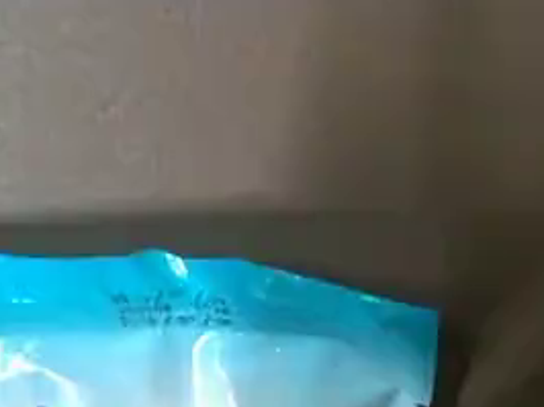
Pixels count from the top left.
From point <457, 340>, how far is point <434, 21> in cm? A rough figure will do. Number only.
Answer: 6
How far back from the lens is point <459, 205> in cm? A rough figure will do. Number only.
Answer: 13
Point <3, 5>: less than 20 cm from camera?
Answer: yes
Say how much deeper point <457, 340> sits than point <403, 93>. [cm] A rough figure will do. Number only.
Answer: 2
